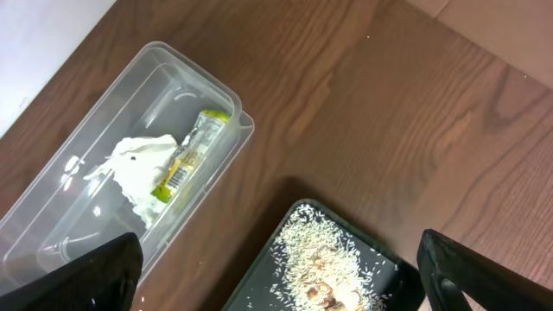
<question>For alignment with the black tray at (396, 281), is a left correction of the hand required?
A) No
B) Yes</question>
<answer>A) No</answer>
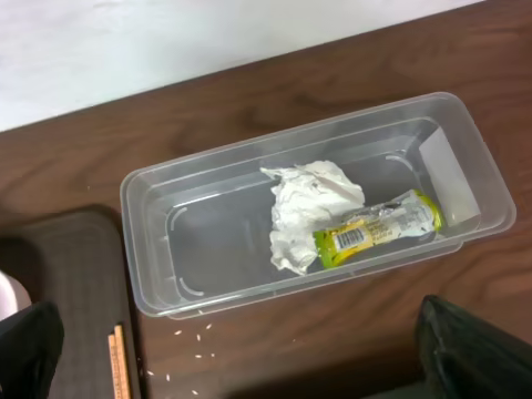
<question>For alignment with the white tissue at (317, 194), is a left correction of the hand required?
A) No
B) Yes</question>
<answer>A) No</answer>
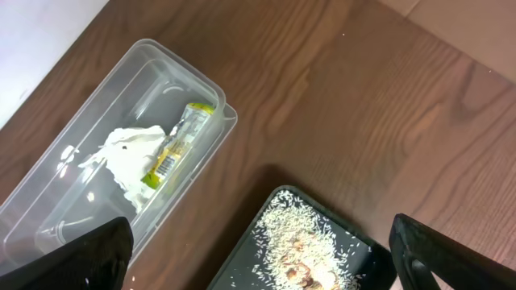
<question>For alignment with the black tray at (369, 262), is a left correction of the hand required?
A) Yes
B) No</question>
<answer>B) No</answer>
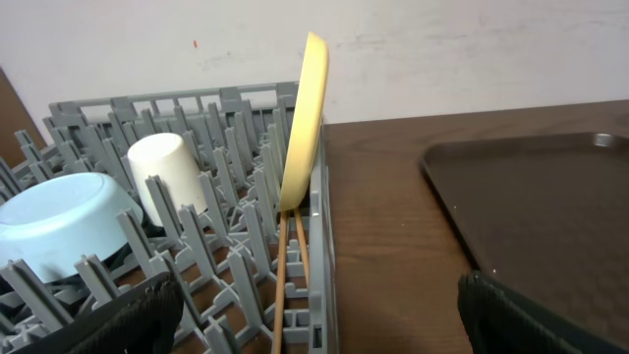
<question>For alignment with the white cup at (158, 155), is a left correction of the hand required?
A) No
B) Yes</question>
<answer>B) Yes</answer>
